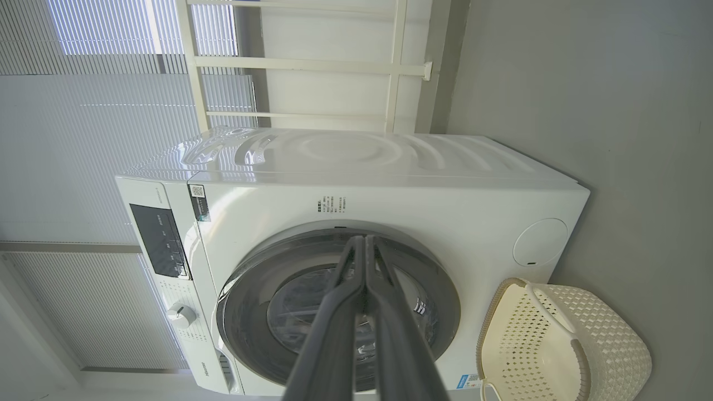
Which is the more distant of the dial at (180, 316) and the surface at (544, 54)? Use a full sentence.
Measured from the camera, the farther of the dial at (180, 316) and the surface at (544, 54) is the surface at (544, 54).
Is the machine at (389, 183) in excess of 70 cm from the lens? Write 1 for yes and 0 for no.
0
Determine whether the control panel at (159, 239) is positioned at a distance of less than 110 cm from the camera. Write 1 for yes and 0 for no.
1
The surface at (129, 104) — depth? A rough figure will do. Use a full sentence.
The distance from the camera to the surface at (129, 104) is 115 cm.
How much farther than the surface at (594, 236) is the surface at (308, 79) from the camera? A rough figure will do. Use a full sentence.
The extra depth of the surface at (308, 79) over the surface at (594, 236) is 63 cm.
